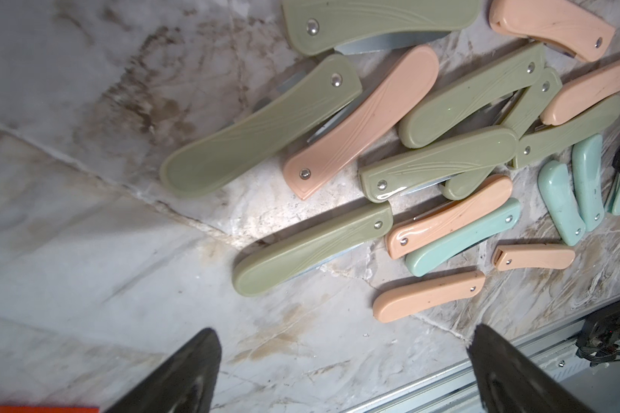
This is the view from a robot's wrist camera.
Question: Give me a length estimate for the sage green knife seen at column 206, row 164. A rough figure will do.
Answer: About 4 inches

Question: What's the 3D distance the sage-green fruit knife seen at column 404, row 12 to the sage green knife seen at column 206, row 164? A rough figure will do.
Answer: About 4 inches

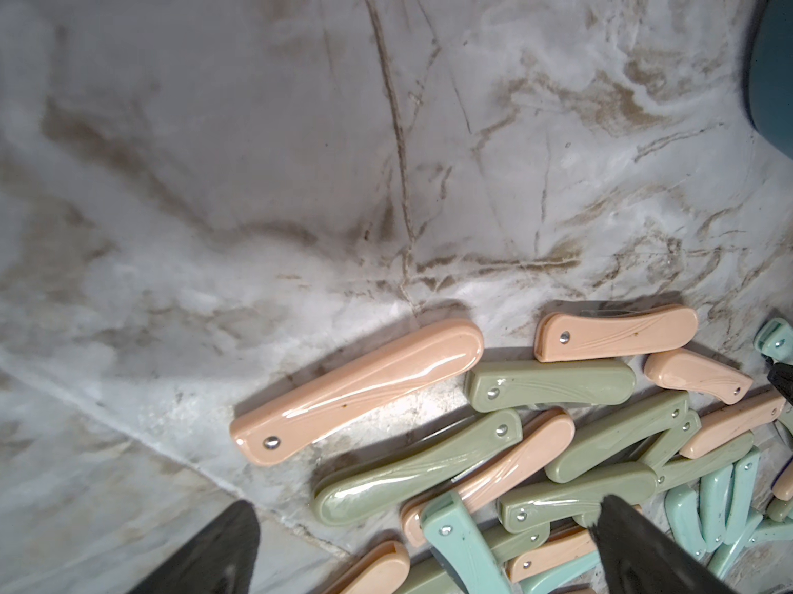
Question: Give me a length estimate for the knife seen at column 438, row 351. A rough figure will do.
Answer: About 4 inches

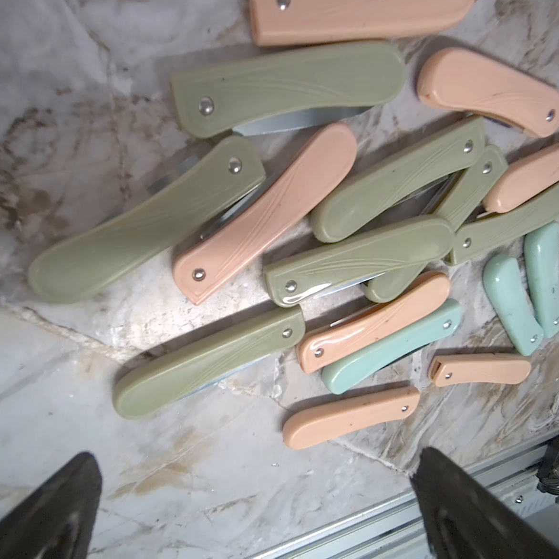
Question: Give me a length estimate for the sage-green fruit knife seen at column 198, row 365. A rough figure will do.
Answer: About 4 inches

